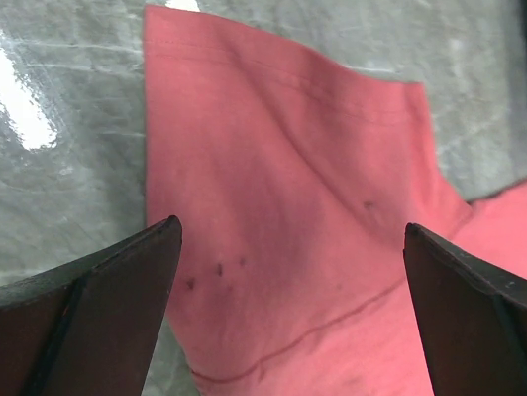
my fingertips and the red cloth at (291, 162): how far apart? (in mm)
63
